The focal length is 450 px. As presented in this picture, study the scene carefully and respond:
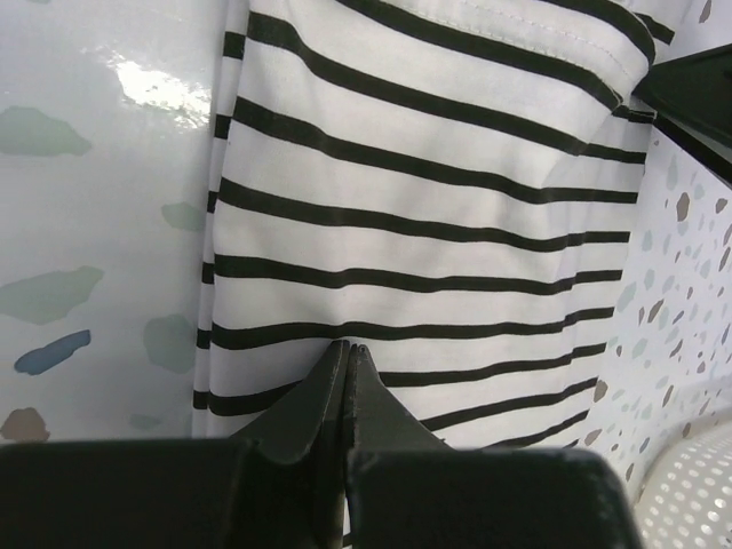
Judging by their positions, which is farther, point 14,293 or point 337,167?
point 337,167

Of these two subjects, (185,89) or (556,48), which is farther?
(556,48)

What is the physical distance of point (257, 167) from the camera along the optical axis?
0.379 feet

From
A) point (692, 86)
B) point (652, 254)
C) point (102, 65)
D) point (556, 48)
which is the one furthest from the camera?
point (652, 254)

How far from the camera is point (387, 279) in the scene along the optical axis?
151mm

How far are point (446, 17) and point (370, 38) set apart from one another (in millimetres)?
27

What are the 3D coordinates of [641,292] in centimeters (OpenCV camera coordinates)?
(17.0, 0.9, 28.1)

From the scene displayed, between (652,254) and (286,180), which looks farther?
(652,254)

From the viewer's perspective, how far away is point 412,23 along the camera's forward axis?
0.417ft

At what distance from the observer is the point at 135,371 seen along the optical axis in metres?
0.12

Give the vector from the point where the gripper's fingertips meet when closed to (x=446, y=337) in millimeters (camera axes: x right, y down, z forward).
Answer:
(37, -1, 26)

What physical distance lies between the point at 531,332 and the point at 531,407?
0.145 ft

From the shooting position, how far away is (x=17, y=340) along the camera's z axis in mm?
101

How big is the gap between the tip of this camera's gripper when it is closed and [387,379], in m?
0.02

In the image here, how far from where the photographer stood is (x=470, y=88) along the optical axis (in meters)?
0.14

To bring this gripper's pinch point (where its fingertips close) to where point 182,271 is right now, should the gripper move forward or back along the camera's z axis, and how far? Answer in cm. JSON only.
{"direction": "back", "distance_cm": 3.1}

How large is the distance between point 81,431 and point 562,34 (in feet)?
0.63

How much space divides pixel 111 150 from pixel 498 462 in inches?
4.17

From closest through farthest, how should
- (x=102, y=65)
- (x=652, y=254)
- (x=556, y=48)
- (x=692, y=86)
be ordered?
1. (x=102, y=65)
2. (x=556, y=48)
3. (x=692, y=86)
4. (x=652, y=254)

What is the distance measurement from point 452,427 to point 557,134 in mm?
125

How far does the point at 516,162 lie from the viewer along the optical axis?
0.16 metres

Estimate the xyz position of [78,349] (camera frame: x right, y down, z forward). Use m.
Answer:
(-0.073, 0.018, 0.109)

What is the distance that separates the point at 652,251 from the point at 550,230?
134 millimetres

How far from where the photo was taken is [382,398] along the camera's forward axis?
9.5 cm

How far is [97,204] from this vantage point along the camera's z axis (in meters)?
0.10

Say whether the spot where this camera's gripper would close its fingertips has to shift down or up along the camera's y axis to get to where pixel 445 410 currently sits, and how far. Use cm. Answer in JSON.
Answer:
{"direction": "down", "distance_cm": 3.0}

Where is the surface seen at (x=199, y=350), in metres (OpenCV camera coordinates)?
(-0.049, 0.021, 0.126)
